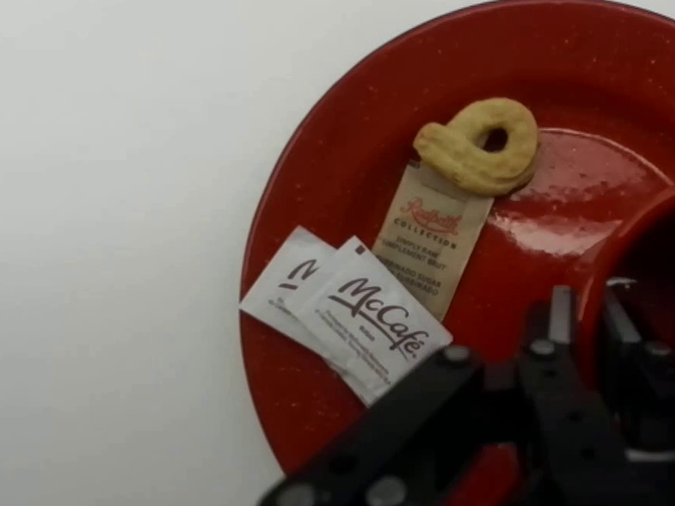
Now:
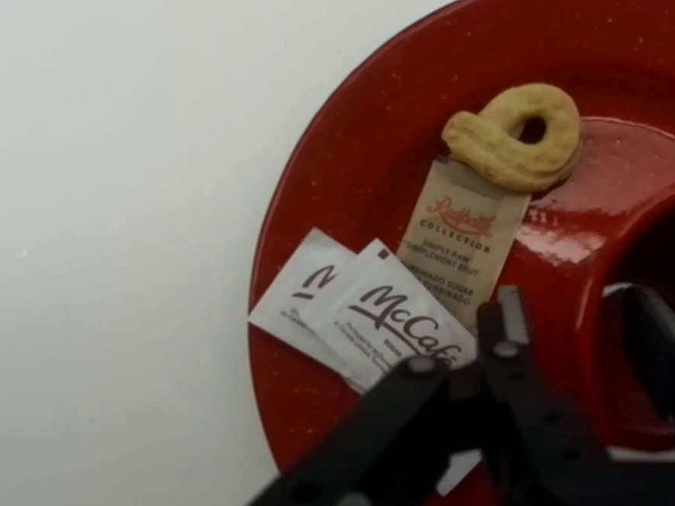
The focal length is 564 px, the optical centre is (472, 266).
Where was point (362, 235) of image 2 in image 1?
[341, 232]
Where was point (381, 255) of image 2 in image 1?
[358, 251]
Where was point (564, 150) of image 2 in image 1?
[523, 158]
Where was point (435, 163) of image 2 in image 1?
[408, 167]
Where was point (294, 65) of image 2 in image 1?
[281, 75]
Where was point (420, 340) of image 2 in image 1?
[391, 326]
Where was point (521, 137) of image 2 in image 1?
[485, 146]
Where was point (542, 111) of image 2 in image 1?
[503, 124]
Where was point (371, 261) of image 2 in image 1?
[349, 255]
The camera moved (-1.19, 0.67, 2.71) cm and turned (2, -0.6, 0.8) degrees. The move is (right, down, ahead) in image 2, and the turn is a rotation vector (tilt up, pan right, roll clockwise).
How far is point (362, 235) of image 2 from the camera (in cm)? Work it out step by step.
In image 1: (341, 232)
Lens distortion: small
Corrected for the turn = (341, 232) rotated by (-2, 0.6, -0.8) degrees = (347, 254)
Shift in y = 254 - 235 = 19 px
Pixels from centre = 254 - 266 = -12 px
Depth = (focal length * move down - pixels from centre * move ahead) / shift = (564 * 0.67 - (-12) * 2.71) / 19 = (377.88 - (-32.52)) / 19 = 410.4 / 19 = 21.6 cm
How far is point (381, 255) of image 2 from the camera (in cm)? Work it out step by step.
In image 1: (358, 251)
Lens distortion: small
Corrected for the turn = (358, 251) rotated by (-2, 0.6, -0.8) degrees = (364, 272)
Shift in x = 364 - 381 = -17 px
Pixels from centre = 364 - 472 = -108 px
Depth = (focal length * move right - pixels from centre * move ahead) / shift = (564 * (-1.19) - (-108) * 2.71) / (-17) = (-671.16 - (-292.68)) / (-17) = -378.48 / (-17) = 22.3 cm
